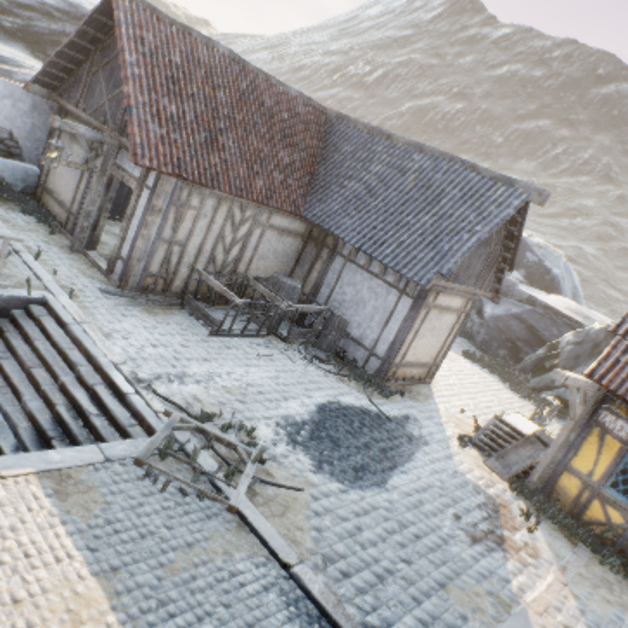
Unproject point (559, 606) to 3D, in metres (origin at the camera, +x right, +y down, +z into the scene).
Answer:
(3.83, 4.57, 8.83)

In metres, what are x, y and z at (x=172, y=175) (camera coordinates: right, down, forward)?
(-3.05, -2.96, 11.70)

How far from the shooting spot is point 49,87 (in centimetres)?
1446

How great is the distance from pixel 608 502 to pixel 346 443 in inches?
217

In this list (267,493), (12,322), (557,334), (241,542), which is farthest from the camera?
(557,334)

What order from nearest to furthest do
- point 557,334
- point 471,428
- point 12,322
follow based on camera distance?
point 12,322 < point 471,428 < point 557,334

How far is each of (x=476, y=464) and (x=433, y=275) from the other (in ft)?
14.4

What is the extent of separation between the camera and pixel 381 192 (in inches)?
595

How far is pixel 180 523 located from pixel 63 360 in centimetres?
427

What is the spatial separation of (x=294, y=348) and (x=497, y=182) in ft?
22.1

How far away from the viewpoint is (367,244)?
550 inches

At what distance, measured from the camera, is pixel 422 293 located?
13829mm

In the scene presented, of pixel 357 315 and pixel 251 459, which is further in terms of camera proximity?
pixel 357 315

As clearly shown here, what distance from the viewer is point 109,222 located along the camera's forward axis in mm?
17445

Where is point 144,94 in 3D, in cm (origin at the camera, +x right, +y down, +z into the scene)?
(-364, -469, 1166)

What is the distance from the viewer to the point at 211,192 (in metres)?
12.9

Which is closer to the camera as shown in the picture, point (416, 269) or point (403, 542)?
point (403, 542)

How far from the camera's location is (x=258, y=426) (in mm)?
9755

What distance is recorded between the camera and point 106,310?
1132 centimetres

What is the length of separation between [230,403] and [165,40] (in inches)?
343

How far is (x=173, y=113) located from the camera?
12.2m

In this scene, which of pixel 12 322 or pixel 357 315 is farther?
pixel 357 315

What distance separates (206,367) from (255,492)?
3.60 meters
